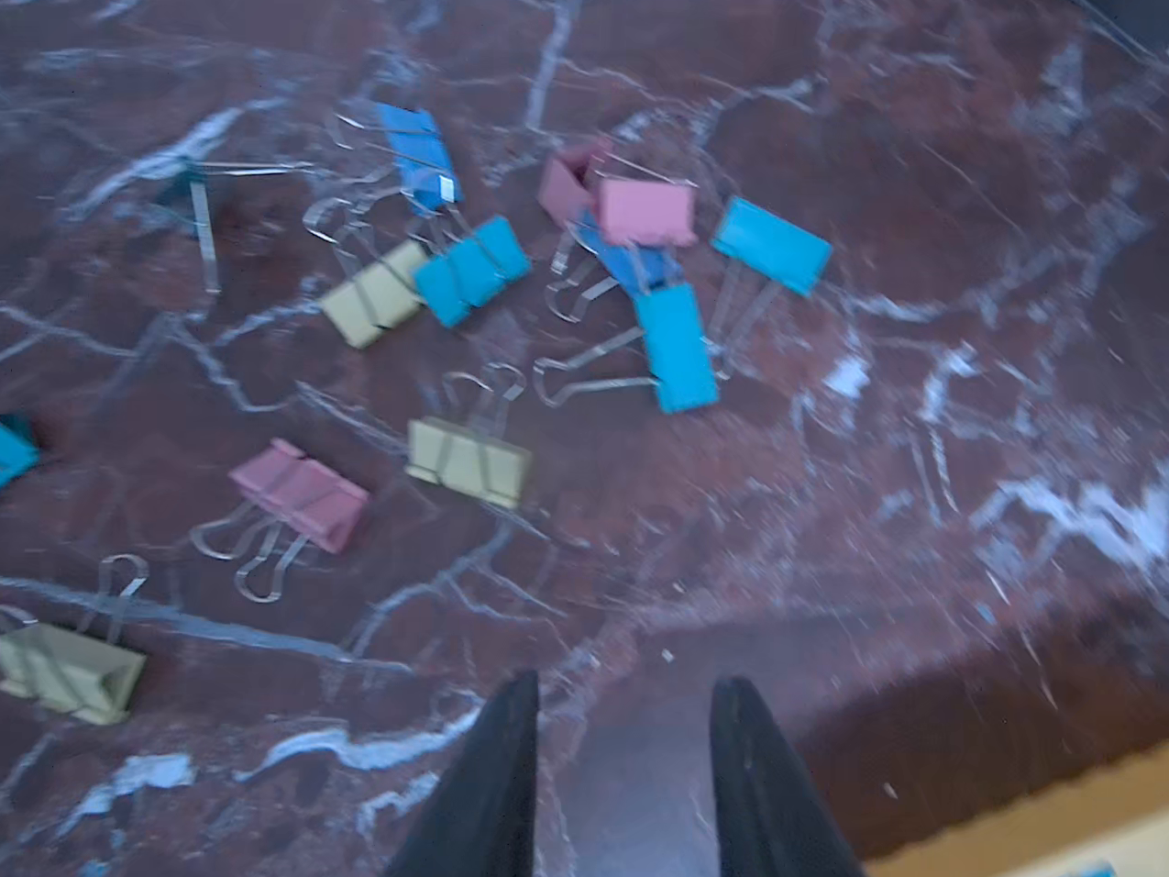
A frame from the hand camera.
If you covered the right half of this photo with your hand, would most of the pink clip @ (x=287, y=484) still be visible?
yes
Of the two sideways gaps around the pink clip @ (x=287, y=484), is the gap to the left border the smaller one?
yes
